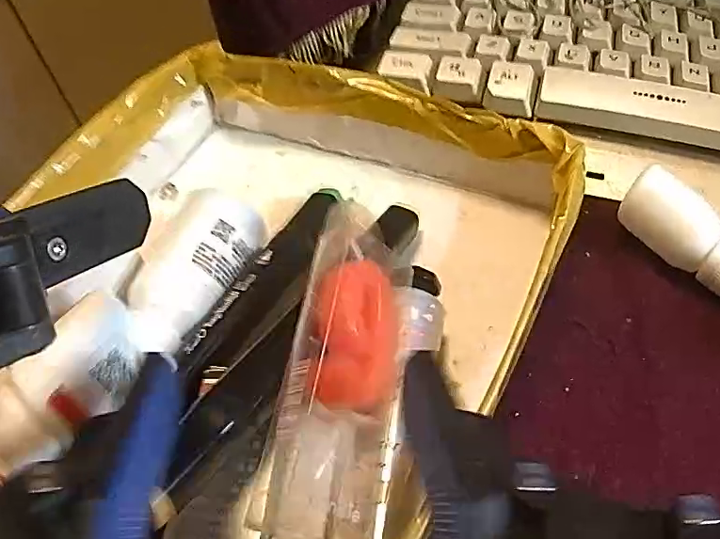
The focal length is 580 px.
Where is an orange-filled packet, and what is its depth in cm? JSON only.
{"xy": [348, 341], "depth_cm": 15.0}
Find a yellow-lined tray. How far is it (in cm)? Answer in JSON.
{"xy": [560, 182], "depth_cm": 17.6}
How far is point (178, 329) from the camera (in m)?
0.18
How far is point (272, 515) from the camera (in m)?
0.13
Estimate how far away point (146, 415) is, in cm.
10.0
